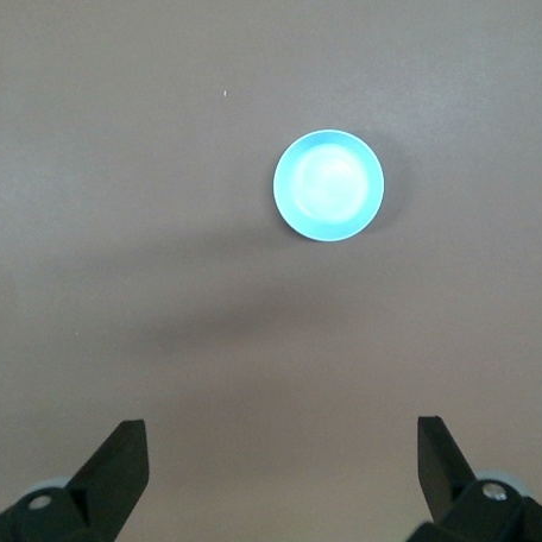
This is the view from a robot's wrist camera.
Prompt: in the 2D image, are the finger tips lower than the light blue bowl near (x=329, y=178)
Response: yes

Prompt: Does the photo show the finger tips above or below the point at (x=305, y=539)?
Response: above

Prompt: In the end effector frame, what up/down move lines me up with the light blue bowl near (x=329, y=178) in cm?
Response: 10.9 up

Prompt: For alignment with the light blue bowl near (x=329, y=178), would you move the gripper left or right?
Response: right

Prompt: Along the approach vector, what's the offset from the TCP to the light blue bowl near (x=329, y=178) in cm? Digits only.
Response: 38.9

